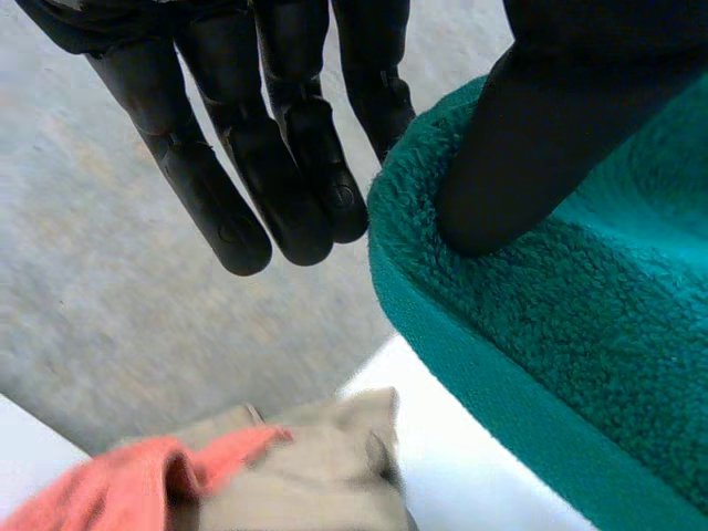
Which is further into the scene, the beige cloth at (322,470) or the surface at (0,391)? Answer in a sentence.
The surface at (0,391), it's more distant.

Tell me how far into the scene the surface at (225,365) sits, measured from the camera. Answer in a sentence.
That's 22.9 inches.

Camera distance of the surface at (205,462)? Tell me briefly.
14.6 inches from the camera.

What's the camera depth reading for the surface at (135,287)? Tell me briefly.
Depth: 20.9 inches.

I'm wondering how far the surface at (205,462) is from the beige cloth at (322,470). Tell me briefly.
Roughly 4.2 inches.

